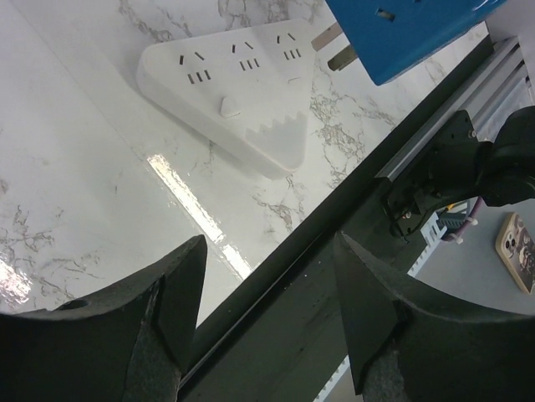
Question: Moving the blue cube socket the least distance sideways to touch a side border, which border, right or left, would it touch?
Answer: Right.

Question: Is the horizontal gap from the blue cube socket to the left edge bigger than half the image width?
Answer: Yes.

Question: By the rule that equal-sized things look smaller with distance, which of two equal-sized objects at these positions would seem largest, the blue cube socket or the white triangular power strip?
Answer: The blue cube socket.

